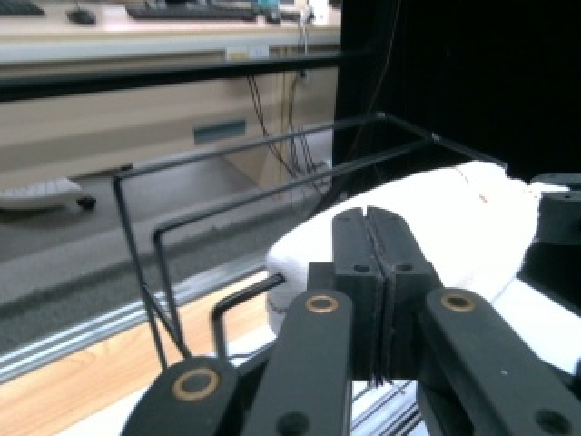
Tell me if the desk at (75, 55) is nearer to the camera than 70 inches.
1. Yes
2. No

1

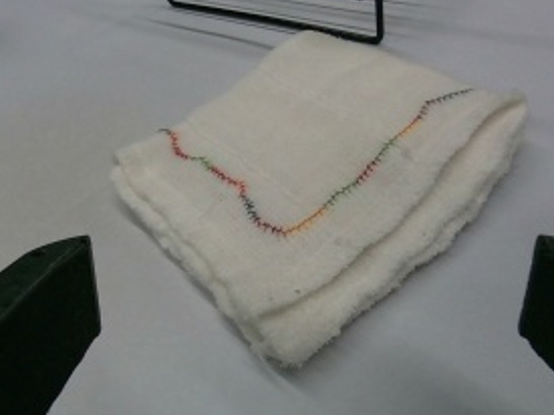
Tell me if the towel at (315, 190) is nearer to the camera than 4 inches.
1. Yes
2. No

2

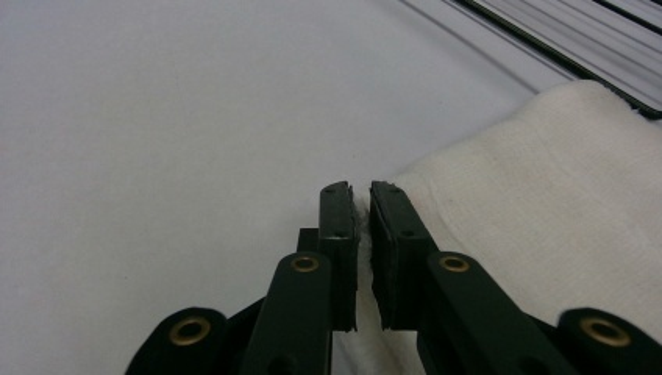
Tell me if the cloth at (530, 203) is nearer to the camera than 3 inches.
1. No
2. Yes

1

